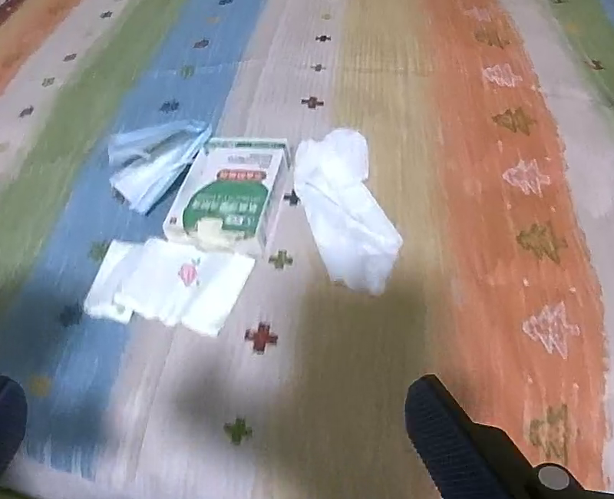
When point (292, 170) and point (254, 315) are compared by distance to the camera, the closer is point (254, 315).
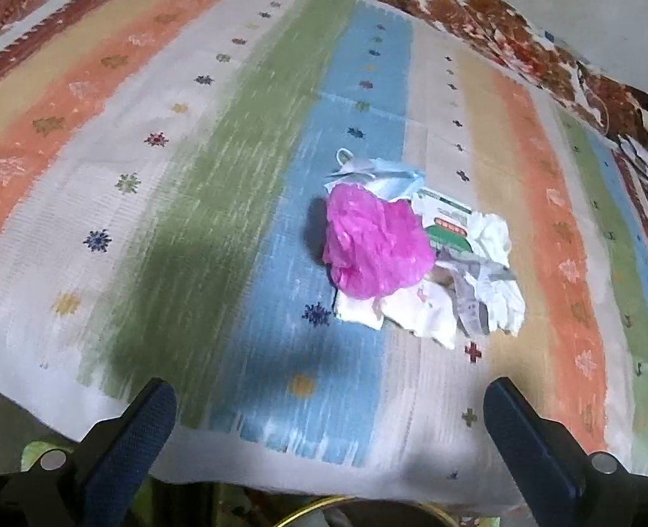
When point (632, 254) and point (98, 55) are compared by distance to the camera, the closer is point (98, 55).
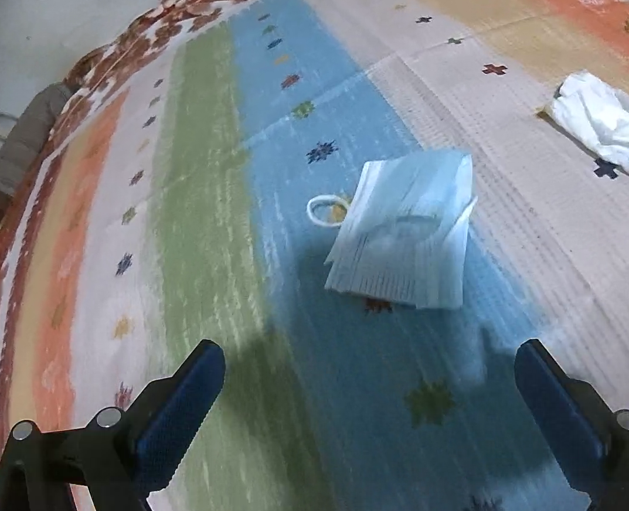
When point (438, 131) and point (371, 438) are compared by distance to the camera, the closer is point (371, 438).
